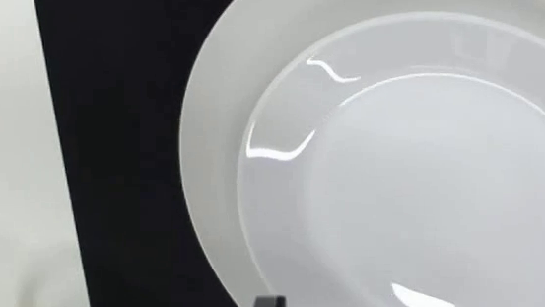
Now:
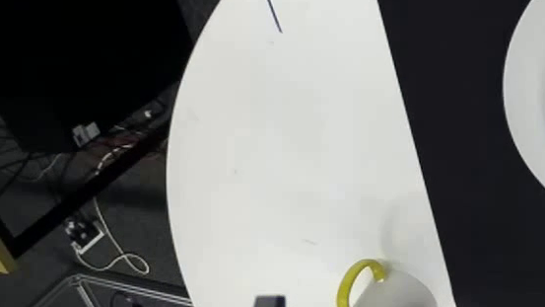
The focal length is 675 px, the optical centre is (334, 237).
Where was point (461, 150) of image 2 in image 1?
[129, 204]
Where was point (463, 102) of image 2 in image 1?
[137, 136]
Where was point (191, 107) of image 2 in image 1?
out of view
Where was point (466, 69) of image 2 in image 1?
[144, 89]
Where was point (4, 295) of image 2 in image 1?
out of view
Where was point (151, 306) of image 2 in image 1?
out of view
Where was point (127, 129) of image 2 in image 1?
out of view
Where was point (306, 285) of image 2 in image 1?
out of view
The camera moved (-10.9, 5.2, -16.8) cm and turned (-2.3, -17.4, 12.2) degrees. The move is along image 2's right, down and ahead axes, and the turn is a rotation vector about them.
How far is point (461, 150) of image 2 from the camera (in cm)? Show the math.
Match in image 1: (129, 204)
Lens distortion: small
Without the rotation = (129, 204) rotated by (2.3, 17.4, -12.2) degrees = (333, 200)
Parallax in x = 333 - 461 = -128 px
Pixels from centre = 333 - 334 = -1 px
Depth = (focal length * move right - pixels from centre * move ahead) / parallax = (675 * (-10.9) - (-1) * (-16.8)) / (-128) = (-7357.5 - 16.8) / (-128) = -7374.3 / (-128) = 57.6 cm
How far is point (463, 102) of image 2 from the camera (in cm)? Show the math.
Match in image 1: (137, 136)
Lens distortion: small
Without the rotation = (137, 136) rotated by (2.3, 17.4, -12.2) degrees = (326, 134)
Parallax in x = 326 - 463 = -137 px
Pixels from centre = 326 - 334 = -8 px
Depth = (focal length * move right - pixels from centre * move ahead) / parallax = (675 * (-10.9) - (-8) * (-16.8)) / (-137) = (-7357.5 - 134.4) / (-137) = -7491.9 / (-137) = 54.7 cm
